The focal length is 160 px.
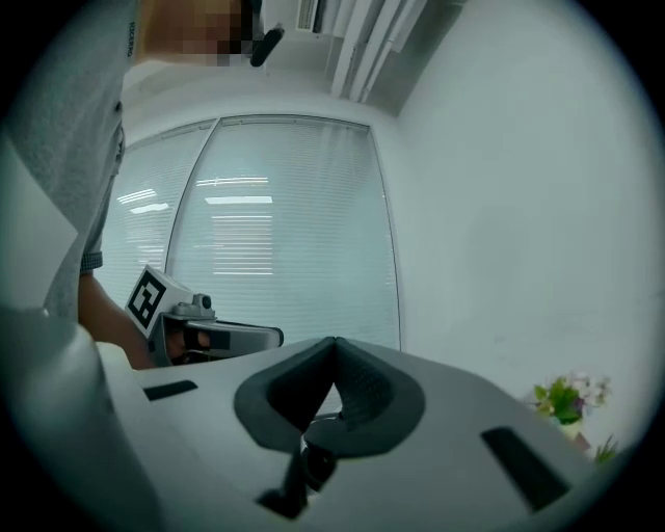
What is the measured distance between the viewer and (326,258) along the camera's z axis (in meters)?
0.67

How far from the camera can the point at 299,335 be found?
0.59 meters

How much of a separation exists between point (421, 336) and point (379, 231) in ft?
1.83

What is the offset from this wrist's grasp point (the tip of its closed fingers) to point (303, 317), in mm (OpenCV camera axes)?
(-111, 166, 498)

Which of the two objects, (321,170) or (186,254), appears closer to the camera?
(186,254)

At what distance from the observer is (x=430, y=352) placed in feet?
2.17

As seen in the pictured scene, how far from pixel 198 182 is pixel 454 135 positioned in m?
1.37

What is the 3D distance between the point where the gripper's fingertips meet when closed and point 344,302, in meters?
0.56

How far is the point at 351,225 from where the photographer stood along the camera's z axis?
2.388ft

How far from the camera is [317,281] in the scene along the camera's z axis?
25.40 inches

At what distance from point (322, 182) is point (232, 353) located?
80.4 centimetres

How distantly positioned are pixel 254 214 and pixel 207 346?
2.162 ft

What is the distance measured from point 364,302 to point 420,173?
914 mm

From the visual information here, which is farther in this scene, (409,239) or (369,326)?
(409,239)

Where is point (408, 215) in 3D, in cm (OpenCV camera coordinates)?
(41.4, -25.9, 79.9)

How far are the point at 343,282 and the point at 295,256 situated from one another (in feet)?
0.75

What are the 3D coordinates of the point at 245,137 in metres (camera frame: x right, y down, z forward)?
(-0.533, -0.761, 0.735)

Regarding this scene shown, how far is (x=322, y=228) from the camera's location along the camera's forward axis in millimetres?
698

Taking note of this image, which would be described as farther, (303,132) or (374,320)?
(303,132)

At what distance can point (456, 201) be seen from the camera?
2.114 feet

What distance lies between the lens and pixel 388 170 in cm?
84.4

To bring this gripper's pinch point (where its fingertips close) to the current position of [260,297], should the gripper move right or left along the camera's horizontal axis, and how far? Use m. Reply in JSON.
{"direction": "left", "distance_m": 0.284}

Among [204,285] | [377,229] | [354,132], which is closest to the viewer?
[204,285]

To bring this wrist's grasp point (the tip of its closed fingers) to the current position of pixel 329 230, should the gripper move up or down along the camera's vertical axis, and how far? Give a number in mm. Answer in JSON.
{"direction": "up", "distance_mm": 201}

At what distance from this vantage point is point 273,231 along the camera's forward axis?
2.141 feet

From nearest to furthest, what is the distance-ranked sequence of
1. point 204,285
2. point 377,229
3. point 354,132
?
point 204,285, point 377,229, point 354,132

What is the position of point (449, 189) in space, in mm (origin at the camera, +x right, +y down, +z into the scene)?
(612, -386, 678)
